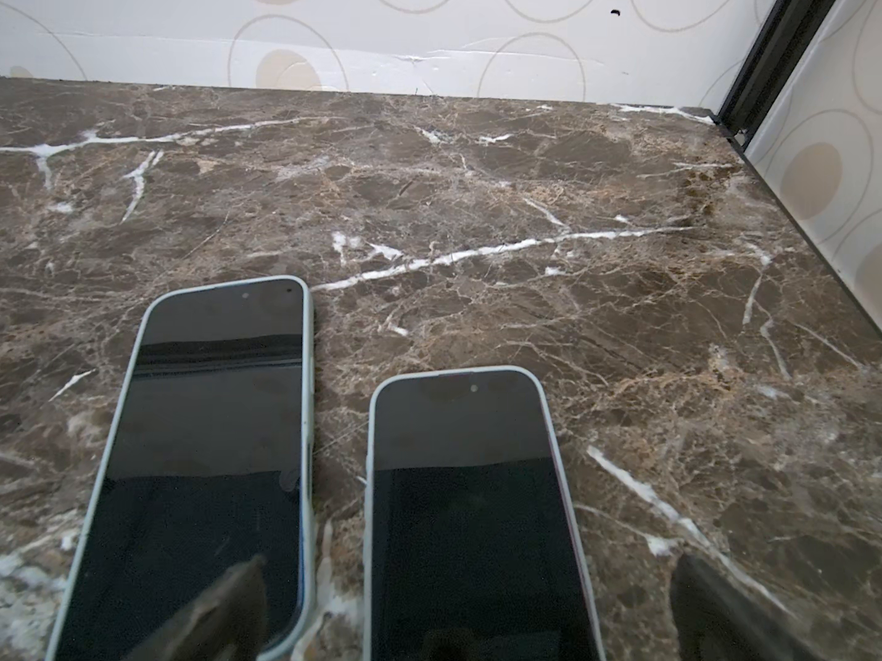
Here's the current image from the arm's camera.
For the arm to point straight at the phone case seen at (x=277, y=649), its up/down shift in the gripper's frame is 4.7 centimeters down.
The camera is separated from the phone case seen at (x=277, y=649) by 12.6 centimeters.
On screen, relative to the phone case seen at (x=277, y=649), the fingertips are higher.
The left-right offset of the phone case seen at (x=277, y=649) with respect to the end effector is 5.7 centimeters to the left.
